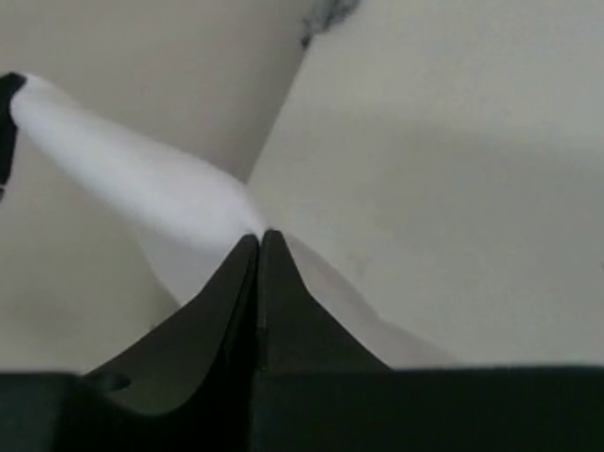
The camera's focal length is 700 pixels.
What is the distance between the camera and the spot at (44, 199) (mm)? 858
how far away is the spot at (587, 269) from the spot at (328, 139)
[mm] 389
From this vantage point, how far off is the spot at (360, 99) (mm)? 820
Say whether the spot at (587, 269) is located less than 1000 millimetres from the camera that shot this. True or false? True
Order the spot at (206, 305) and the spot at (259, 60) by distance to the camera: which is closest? spot at (206, 305)
